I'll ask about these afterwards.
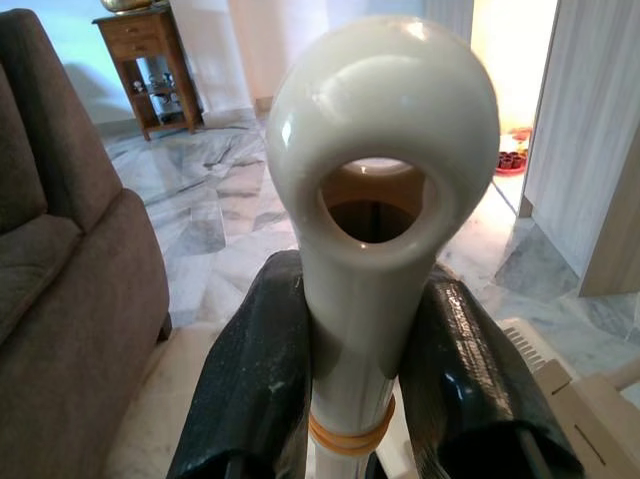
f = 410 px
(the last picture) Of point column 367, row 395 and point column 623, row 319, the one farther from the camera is point column 623, row 319.
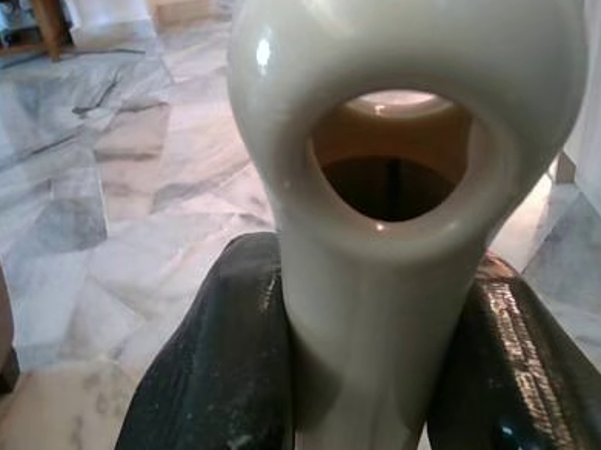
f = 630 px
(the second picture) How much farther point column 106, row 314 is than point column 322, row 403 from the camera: 1.11 m.
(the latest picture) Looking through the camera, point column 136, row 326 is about 1.15 m away.
